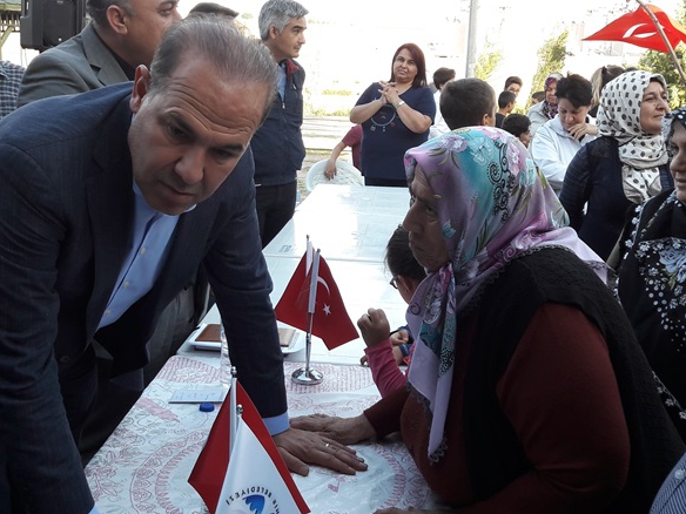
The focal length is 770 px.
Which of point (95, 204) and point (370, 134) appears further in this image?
point (370, 134)

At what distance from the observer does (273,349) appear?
187 cm

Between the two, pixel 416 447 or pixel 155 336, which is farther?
pixel 155 336

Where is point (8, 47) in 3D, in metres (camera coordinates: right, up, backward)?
(-7.92, 4.97, -18.12)

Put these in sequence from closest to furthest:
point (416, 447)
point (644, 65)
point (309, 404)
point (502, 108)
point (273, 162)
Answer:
1. point (416, 447)
2. point (309, 404)
3. point (273, 162)
4. point (502, 108)
5. point (644, 65)

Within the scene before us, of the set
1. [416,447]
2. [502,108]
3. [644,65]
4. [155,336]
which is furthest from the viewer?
[644,65]

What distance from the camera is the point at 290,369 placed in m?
2.33

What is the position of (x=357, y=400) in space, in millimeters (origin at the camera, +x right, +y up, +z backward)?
(40, -397, -2136)

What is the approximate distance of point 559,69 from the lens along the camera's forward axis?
18.0m

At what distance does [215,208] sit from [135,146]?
0.91ft

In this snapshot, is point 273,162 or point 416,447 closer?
point 416,447

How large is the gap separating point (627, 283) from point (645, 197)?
1359mm

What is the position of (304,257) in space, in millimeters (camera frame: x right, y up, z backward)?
(-114, -2, -2295)

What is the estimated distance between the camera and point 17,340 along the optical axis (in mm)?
1360

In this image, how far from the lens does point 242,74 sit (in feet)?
4.66

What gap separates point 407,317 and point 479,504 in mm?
512

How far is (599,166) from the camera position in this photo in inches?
152

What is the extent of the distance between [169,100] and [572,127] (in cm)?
438

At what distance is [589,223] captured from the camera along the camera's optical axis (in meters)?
3.86

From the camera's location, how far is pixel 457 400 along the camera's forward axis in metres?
1.60

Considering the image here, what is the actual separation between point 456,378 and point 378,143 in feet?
15.6

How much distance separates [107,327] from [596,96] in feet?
18.2

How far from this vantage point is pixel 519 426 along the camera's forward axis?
144cm
